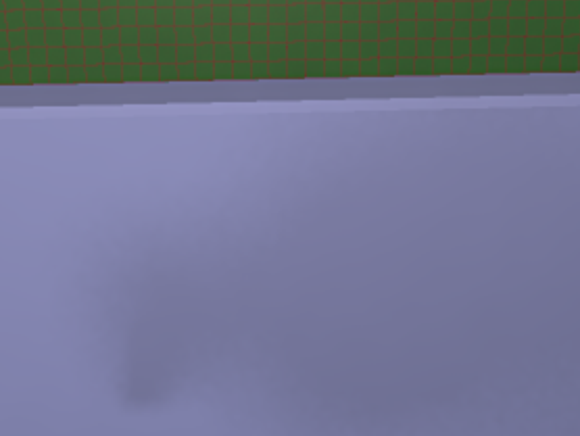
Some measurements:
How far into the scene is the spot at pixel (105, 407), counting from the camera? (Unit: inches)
7.6 inches

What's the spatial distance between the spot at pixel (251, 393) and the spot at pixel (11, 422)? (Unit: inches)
2.1 inches

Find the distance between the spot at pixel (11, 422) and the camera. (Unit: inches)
7.6 inches

